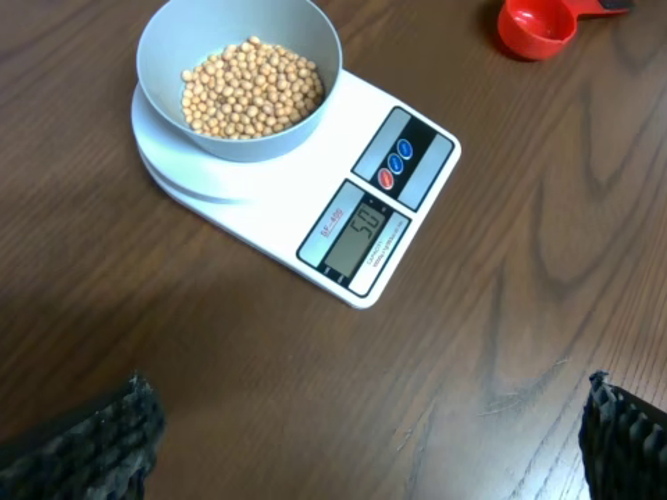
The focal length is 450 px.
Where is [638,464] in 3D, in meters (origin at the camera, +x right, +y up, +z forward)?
(0.055, -0.039, 0.075)

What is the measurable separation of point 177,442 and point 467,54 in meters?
0.373

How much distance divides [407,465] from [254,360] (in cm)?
11.9

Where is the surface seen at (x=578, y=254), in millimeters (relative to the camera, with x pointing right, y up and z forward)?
(188, -4, 329)

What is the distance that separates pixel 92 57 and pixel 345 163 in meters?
0.225

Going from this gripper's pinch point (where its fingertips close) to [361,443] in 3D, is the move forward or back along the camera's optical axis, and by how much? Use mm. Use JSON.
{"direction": "forward", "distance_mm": 190}

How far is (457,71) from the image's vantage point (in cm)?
38.0

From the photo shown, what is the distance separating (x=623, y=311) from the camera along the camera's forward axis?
12.39 inches

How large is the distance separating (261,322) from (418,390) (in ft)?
0.375

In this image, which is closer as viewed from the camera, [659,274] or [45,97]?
[659,274]

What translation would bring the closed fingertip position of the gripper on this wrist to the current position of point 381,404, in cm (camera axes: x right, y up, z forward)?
(2.4, -6.7, 19.8)

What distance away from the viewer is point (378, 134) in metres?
0.332

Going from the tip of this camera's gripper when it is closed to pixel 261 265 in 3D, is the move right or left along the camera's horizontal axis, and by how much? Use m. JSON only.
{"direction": "left", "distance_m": 0.057}

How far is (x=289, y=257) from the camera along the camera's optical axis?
0.301m

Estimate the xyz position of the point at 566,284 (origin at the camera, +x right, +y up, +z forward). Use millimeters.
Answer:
(174, -25, 321)

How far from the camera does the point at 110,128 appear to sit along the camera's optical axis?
1.161 feet

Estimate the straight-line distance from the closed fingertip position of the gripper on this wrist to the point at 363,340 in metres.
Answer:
0.213

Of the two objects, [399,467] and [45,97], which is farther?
[45,97]

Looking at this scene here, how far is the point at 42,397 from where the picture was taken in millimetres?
292

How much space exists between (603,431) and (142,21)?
43.2 centimetres

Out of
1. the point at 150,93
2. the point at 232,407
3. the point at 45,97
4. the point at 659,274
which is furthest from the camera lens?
the point at 45,97

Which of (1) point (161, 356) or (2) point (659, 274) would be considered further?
(2) point (659, 274)

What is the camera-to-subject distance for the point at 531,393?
0.970ft

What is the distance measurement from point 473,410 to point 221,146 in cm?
23.2

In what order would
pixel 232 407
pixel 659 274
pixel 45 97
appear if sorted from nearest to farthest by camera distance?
pixel 232 407, pixel 659 274, pixel 45 97

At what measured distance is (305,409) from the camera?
291mm

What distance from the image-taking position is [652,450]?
71 mm
